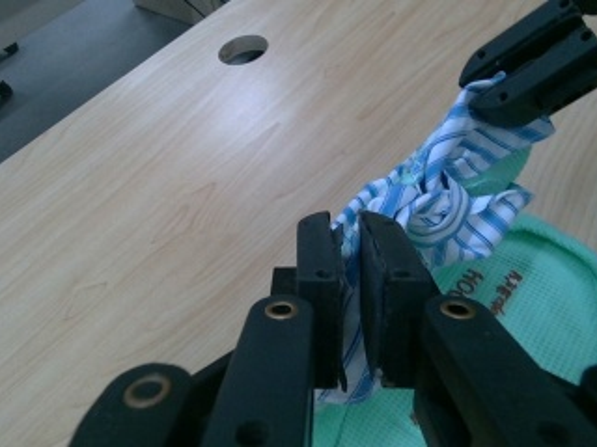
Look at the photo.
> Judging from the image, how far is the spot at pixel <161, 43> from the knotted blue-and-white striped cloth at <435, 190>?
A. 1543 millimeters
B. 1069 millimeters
A.
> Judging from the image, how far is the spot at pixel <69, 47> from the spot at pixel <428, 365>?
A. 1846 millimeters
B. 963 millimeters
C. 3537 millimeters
A.
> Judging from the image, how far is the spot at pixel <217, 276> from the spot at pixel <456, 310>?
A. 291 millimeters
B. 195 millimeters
B.
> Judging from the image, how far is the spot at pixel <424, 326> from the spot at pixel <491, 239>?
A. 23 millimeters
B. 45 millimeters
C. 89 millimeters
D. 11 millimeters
C.
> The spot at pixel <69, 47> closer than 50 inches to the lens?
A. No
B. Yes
A.
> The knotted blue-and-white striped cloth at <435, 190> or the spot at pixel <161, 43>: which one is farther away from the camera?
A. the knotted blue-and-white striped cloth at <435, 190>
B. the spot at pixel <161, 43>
B.
